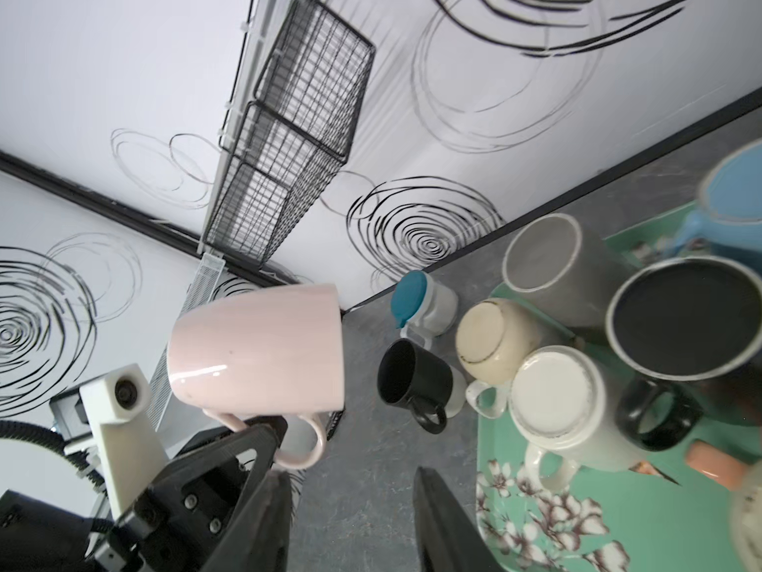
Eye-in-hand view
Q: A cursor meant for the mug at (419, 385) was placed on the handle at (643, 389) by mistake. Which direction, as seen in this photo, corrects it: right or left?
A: Left.
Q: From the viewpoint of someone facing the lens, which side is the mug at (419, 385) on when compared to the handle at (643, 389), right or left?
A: Right.
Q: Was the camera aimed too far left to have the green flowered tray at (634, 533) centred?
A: Yes.
